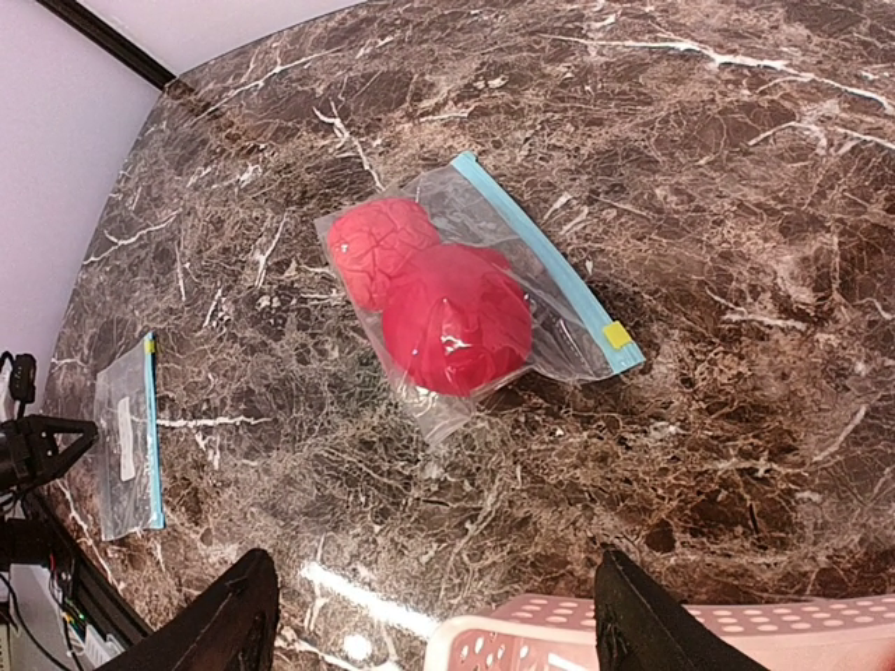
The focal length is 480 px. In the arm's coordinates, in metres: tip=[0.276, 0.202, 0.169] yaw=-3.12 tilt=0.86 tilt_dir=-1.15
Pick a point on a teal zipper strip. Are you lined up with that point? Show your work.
Teal zipper strip: pixel (595, 318)
Where the gripper would land if lowered straight down: (566, 524)
Error right in the picture ≈ 0.026 m
Error up in the picture ≈ 0.101 m
Picture right, in the arm's axes = (cos(yaw), sin(yaw)) = (cos(-3.12), sin(-3.12)) = (-1.000, -0.022)
Picture up, in the arm's axes = (-sin(yaw), cos(yaw)) = (0.022, -1.000)
Move = error right × picture right + error up × picture up = 0.026 × (-1.000, -0.022) + 0.101 × (0.022, -1.000) = (-0.024, -0.102) m
Target = tip + move = (0.276, 0.202) + (-0.024, -0.102) = (0.252, 0.100) m
Length of the move = √((-0.024)² + (-0.102)²) = 0.105 m
Lined up (within 0.02 m)? 0.105 ≥ 0.02, so no
